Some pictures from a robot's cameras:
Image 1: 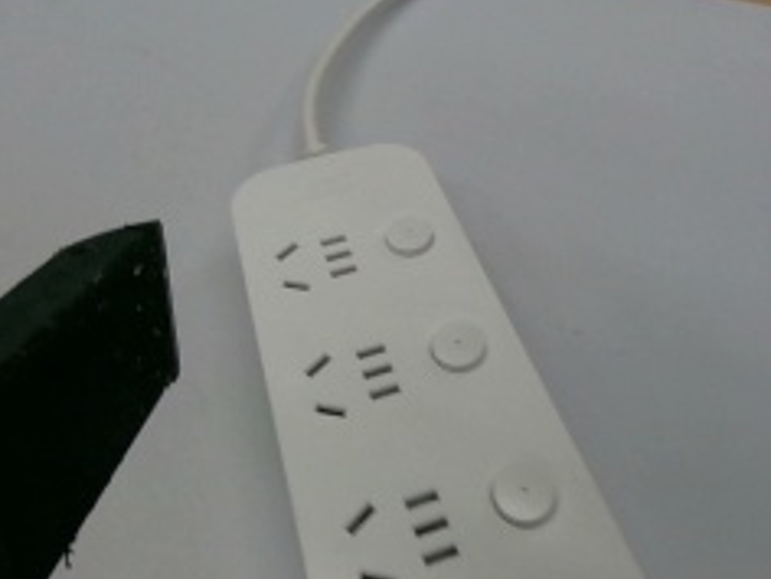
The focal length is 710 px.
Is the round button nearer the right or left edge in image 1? Right.
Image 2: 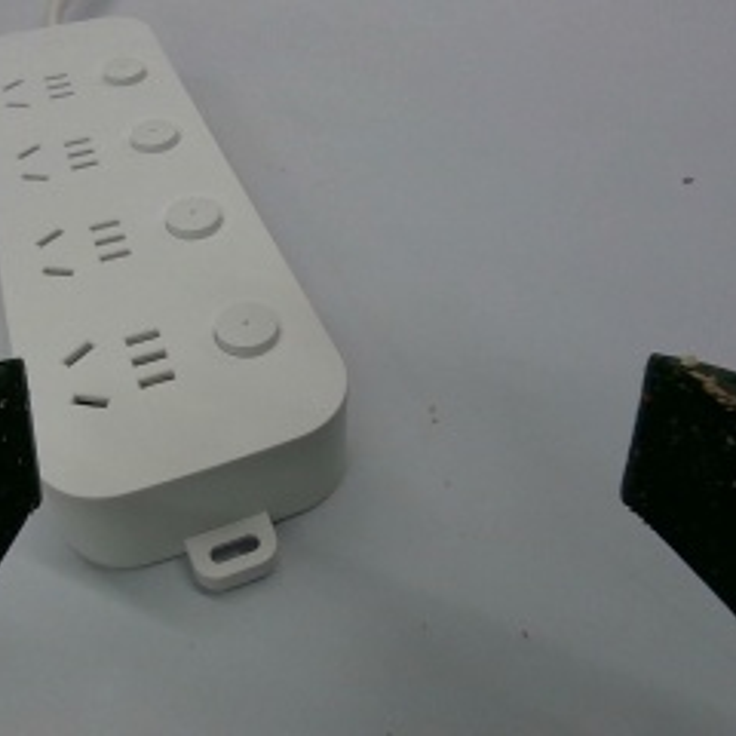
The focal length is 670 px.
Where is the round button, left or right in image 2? Left.
